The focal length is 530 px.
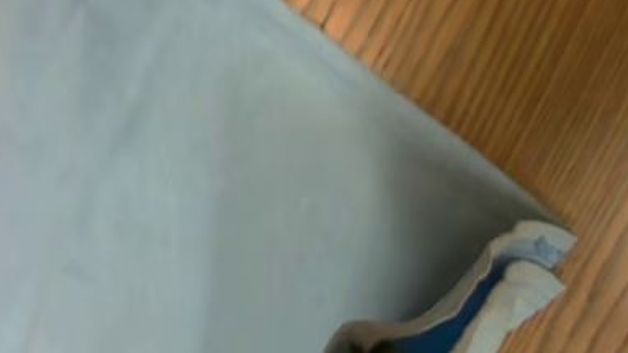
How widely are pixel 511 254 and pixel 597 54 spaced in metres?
0.09

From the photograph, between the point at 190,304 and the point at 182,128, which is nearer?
the point at 182,128

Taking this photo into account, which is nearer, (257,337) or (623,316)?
(623,316)

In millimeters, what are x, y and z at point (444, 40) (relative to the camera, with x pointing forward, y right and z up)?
(211, 53, 55)

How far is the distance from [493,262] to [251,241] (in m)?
0.11

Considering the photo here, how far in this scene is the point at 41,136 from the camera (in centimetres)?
26.0

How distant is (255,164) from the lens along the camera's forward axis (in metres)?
0.24

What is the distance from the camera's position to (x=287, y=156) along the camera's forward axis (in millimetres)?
236

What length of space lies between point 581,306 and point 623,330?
0.02 m

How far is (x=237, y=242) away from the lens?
251mm

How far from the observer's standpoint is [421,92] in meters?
0.22

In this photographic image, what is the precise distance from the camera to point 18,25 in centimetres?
24.9

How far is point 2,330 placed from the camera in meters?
0.29

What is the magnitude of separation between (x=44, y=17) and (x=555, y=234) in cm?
24.3

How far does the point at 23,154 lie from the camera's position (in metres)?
0.26

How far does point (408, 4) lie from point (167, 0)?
4.02 inches

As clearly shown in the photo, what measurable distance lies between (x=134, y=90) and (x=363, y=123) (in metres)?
0.10

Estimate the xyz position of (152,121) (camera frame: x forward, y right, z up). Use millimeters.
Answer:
(246, -72, 25)

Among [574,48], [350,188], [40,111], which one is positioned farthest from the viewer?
[40,111]

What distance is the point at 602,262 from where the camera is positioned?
0.22m

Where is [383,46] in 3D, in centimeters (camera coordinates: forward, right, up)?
(21.7, 2.9, 5.4)

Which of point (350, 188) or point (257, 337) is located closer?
point (350, 188)

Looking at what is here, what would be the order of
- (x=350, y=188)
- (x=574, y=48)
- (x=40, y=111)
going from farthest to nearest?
(x=40, y=111) > (x=350, y=188) > (x=574, y=48)
